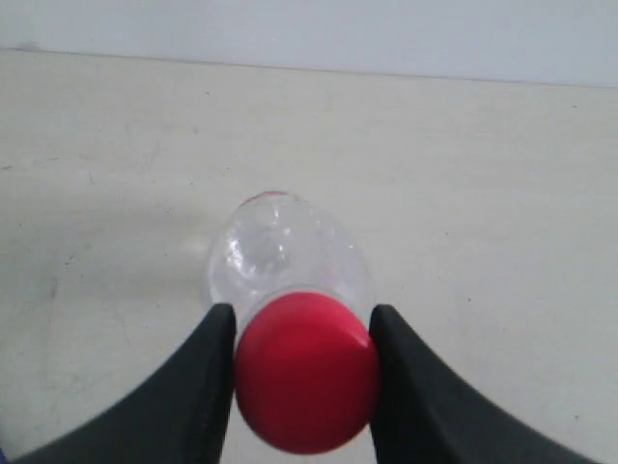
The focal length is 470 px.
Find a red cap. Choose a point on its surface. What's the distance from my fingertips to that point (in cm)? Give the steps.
Where the fingertips would meet: at (305, 339), depth ≈ 12.0 cm
Red cap: at (307, 364), depth ≈ 9.2 cm
Ahead = object depth − fingertip depth = 9.2 − 12.0 = -2.8 cm
Right of the fingertips ≈ 0.1 cm
Down from the fingertips ≈ -0.3 cm
Distance = √(ahead² + right² + down²) = √((-2.8)² + 0.1² + (-0.3)²) = 2.8 cm
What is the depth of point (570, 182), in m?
0.390
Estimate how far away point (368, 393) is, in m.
0.095
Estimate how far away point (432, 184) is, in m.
0.377
